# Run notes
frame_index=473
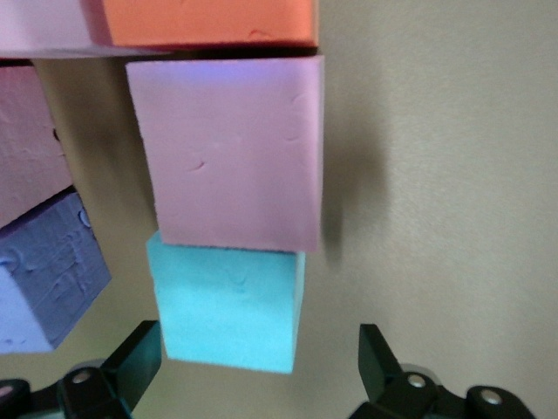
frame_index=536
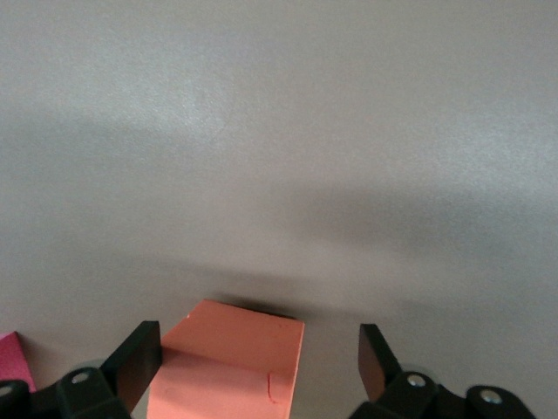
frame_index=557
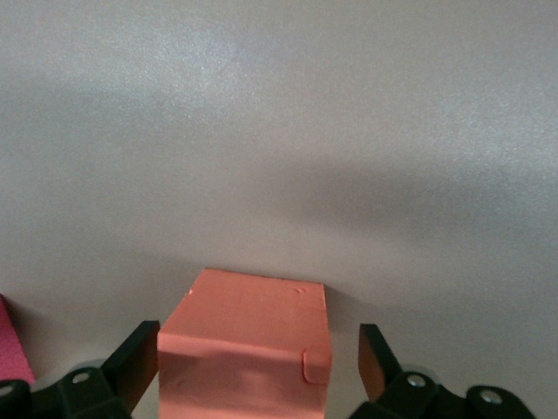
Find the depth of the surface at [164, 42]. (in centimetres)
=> 15.1 centimeters
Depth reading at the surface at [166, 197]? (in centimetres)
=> 16.8 centimeters
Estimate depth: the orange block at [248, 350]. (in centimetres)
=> 11.6 centimeters
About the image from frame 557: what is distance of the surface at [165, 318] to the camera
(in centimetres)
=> 18.5 centimeters
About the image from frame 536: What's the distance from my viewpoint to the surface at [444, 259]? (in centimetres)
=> 18.9 centimeters
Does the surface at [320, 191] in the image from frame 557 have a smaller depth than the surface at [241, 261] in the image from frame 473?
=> no
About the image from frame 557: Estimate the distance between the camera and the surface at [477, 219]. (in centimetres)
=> 15.8 centimeters
